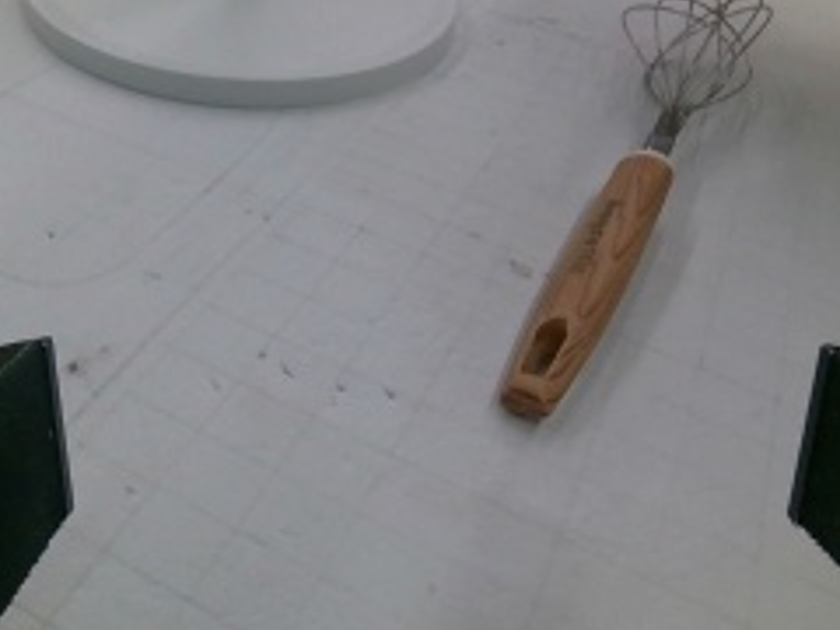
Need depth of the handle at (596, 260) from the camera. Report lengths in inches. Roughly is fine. 9 in
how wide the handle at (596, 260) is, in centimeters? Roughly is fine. 2 cm
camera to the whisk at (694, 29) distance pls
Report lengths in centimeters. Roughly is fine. 42 cm
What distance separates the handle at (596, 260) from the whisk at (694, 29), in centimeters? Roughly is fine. 25 cm
